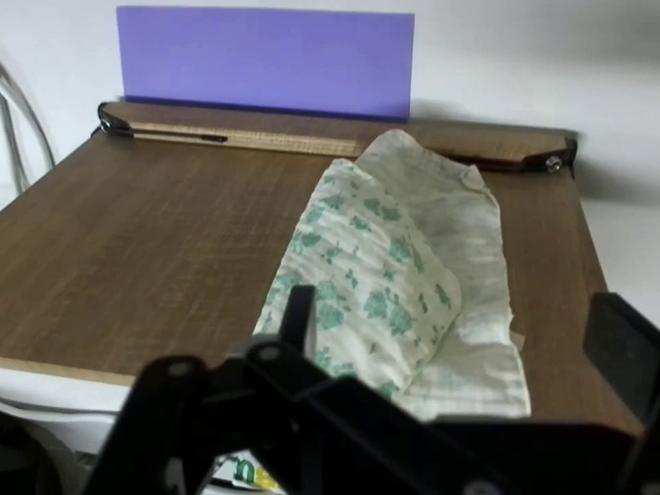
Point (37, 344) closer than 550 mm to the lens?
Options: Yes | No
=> Yes
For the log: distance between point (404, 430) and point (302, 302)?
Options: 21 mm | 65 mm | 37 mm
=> 65 mm
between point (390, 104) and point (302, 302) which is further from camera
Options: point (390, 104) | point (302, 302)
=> point (390, 104)
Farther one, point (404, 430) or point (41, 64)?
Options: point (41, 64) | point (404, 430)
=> point (41, 64)
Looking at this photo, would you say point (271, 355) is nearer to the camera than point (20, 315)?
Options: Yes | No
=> Yes
